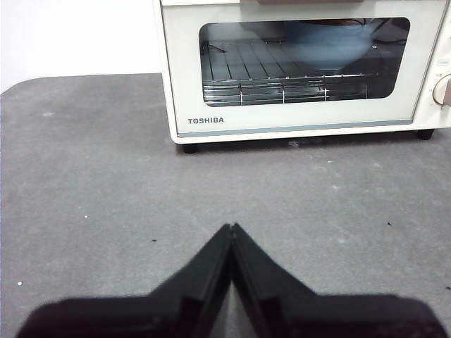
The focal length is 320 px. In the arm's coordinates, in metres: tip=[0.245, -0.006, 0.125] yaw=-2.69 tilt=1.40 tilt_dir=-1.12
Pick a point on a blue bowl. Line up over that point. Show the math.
Blue bowl: at (328, 44)
Where the gripper would land: below the image
Offset right in the image: about 0.100 m
Offset up in the image: about 0.257 m
Image right, in the arm's axes = (cos(yaw), sin(yaw)) = (cos(-2.69), sin(-2.69)) = (-0.900, -0.436)
Image up, in the arm's axes = (-sin(yaw), cos(yaw)) = (0.436, -0.900)
Move = offset right * image right + offset up * image up = 0.100 * (-0.900, -0.436) + 0.257 * (0.436, -0.900) = (0.022, -0.275) m
New position = tip + move = (0.245, -0.006) + (0.022, -0.275) = (0.267, -0.281) m
Distance to move = sqrt(0.022^2 + (-0.275)^2) = 0.276 m
Lined up to begin with (within 0.02 m)? 0.276 >= 0.02, so no
